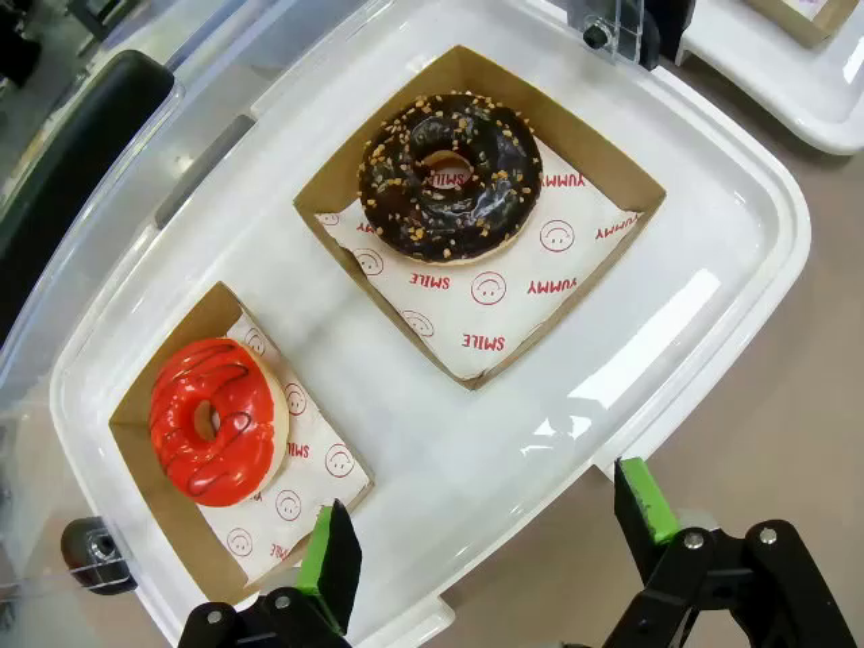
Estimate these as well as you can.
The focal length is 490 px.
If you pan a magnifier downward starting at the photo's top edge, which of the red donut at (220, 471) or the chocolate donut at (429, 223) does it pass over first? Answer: The chocolate donut.
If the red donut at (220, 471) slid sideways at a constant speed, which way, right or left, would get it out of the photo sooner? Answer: Left.
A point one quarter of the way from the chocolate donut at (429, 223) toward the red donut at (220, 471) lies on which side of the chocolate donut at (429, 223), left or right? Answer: Left.
